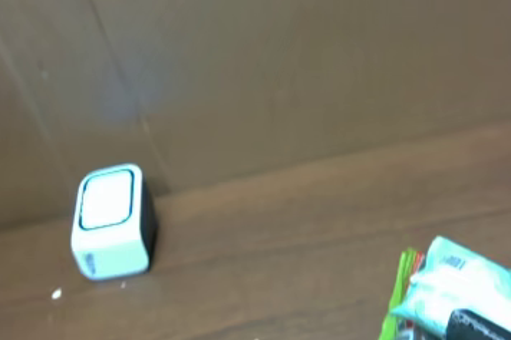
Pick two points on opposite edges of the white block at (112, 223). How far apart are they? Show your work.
Real size ~ 14.0 cm
Endpoints: (104, 170), (120, 276)
Apparent size = sqrt((120 - 104)**2 + (276 - 170)**2) = 107 px
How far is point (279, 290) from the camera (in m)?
0.49
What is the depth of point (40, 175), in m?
0.70
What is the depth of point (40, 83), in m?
0.62
